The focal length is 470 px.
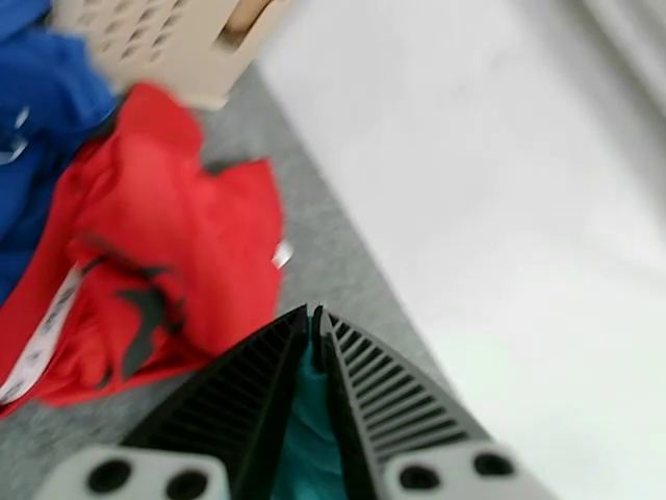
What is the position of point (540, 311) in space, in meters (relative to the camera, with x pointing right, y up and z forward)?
(0.167, -0.051, 0.368)

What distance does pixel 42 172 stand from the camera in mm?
229

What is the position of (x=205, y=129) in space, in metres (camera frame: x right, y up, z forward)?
(-0.088, 0.085, 0.346)

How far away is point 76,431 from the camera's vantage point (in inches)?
8.31

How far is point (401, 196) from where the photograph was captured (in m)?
0.408

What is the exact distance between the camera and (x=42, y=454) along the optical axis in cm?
19.9

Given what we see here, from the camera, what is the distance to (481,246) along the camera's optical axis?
381mm

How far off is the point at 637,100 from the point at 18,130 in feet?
1.152

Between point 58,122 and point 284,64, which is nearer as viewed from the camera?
point 58,122

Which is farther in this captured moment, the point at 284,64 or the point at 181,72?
the point at 284,64

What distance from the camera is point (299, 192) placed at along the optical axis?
383mm

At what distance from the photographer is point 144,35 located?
0.269 m

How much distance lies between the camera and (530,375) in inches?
15.20

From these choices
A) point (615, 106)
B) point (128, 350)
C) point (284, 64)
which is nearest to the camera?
point (128, 350)

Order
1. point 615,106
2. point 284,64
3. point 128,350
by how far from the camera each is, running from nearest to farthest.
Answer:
1. point 128,350
2. point 615,106
3. point 284,64

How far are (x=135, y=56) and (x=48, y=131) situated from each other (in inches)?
3.11

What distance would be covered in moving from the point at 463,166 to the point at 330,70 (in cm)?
14.3

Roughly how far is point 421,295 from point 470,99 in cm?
16.6

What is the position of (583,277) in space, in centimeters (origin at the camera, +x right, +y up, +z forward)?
(18.6, -2.3, 34.2)

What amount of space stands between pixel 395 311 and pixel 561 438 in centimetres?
16.6

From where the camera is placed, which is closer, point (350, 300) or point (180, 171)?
point (180, 171)

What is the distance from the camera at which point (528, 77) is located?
329 millimetres

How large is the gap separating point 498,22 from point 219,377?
326 millimetres
